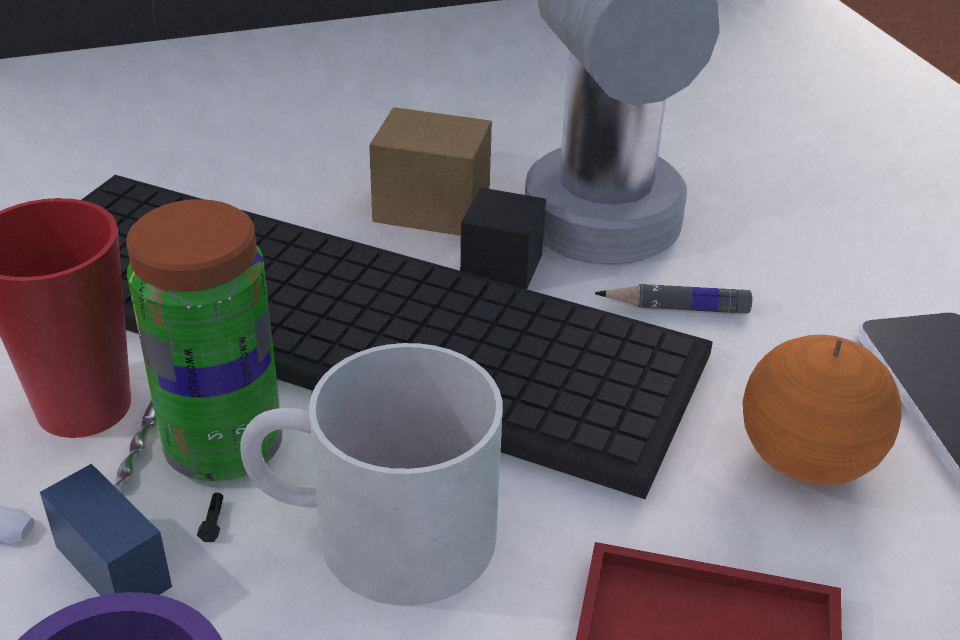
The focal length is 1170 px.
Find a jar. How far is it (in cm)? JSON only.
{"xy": [203, 333], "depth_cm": 54.4}
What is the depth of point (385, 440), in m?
0.60
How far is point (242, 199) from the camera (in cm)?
82.6
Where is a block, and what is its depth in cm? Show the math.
Position in the image: (503, 236)
Edges: (494, 279), (509, 192)
Span in the image = √((509 - 494)² + (279 - 192)²) = 88 px
Physical span ≈ 5.8 cm
Distance from the camera = focal length × physical span / span in the image = 1170 × 5.8 / 88 = 77.1 cm
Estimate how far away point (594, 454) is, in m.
0.61
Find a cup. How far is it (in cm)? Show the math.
Position in the image: (65, 313)
Edges: (52, 198), (71, 437)
Span in the image = √((71 - 52)² + (437 - 198)²) = 240 px
Physical span ≈ 12.9 cm
Distance from the camera = focal length × physical span / span in the image = 1170 × 12.9 / 240 = 62.9 cm
